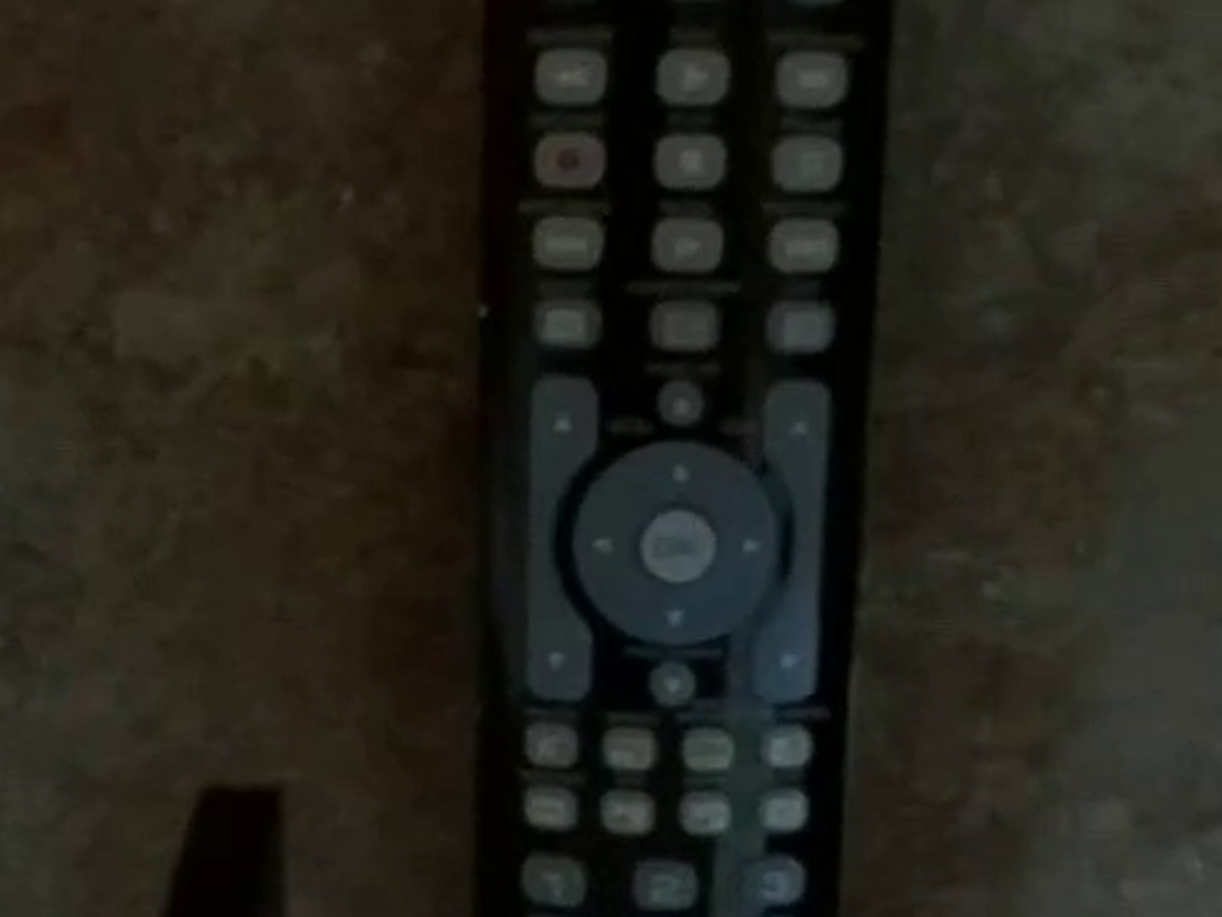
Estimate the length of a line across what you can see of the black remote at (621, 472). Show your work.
True size ≈ 4.6 cm
Edges: (487, 470), (859, 476)
Size in the image = √((859 − 487)² + (476 − 470)²) = 372 px
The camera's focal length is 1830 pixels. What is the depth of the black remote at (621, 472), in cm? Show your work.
Distance from the camera = focal length × true size / size in the image = 1830 × 4.6 / 372 = 22.6 cm
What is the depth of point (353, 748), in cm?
26.5
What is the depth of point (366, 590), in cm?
26.0
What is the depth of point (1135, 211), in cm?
24.6
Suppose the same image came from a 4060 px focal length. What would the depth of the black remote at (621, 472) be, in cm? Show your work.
Distance from the camera = focal length × true size / size in the image = 4060 × 4.6 / 372 = 50.2 cm
